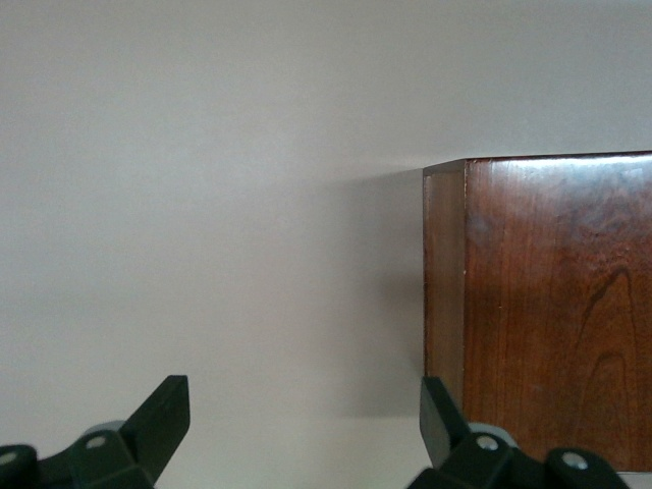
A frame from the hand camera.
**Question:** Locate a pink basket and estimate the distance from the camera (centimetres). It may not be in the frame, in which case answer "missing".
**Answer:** missing

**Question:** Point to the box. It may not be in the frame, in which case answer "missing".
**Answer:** (550, 307)

